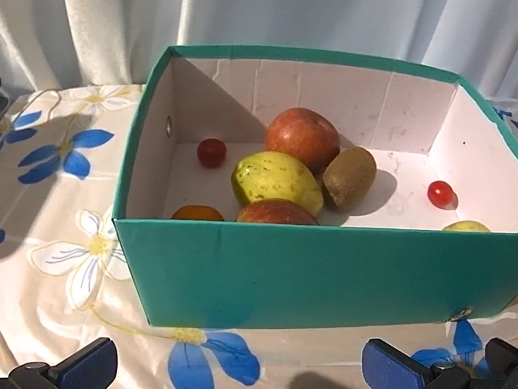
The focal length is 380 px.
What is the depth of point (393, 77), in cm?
31.3
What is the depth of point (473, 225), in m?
0.249
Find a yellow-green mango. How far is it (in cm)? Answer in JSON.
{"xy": [275, 181], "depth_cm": 26.7}
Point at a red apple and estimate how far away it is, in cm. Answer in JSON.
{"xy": [302, 132], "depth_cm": 30.3}
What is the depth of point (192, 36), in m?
0.397
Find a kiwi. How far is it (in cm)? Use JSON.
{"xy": [349, 177], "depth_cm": 29.5}
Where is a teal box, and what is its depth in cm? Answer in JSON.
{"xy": [339, 270], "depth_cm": 19.7}
